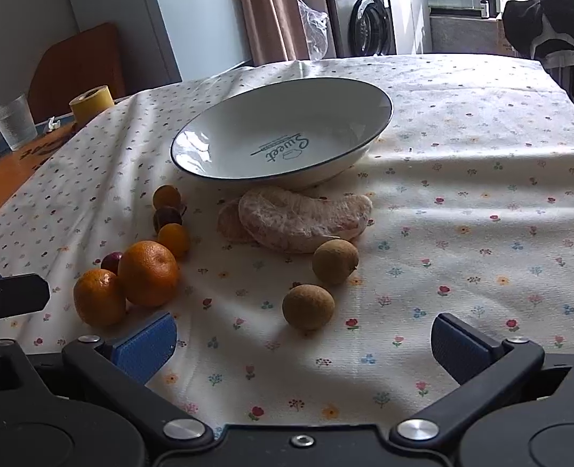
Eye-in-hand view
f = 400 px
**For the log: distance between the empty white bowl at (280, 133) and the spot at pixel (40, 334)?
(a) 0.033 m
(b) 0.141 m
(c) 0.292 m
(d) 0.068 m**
(c)

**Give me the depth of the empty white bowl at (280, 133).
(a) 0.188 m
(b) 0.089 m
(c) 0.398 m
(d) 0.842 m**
(c)

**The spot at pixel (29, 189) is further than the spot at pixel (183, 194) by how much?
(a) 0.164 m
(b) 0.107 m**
(b)

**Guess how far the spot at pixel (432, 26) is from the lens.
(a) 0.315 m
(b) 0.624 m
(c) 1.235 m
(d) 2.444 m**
(d)

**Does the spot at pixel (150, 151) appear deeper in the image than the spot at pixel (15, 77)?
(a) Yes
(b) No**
(b)

